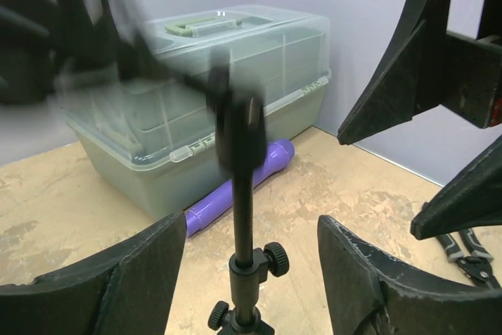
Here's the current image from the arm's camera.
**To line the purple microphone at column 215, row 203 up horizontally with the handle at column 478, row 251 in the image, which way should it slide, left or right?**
Right.

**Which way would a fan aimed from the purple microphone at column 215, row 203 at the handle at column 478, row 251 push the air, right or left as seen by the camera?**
Right.

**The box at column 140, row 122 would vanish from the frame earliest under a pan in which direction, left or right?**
Right.

